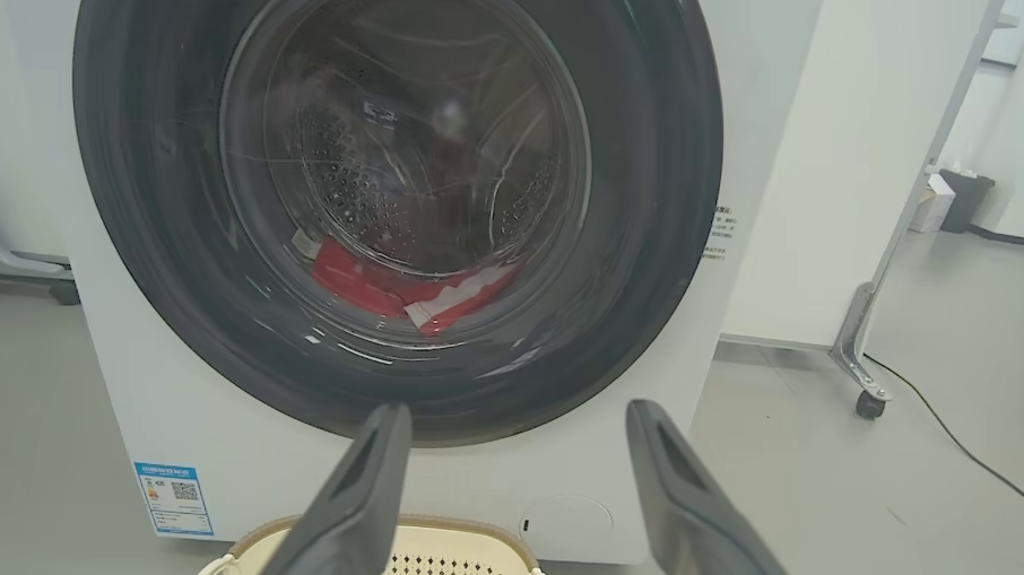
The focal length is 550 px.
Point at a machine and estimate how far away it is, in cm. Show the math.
Position in the image: (410, 132)
Opposite edges: (68, 244), (744, 244)
Span in the image = 744 − 68 = 676 px
Physical span ≈ 51.2 cm
Distance from the camera = focal length × physical span ÷ span in the image = 550 × 51.2 ÷ 676 = 41.7 cm
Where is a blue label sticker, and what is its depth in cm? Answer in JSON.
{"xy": [170, 482], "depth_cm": 53.0}
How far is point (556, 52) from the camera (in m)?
0.35
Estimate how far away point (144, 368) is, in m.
0.47
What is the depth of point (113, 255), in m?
0.42
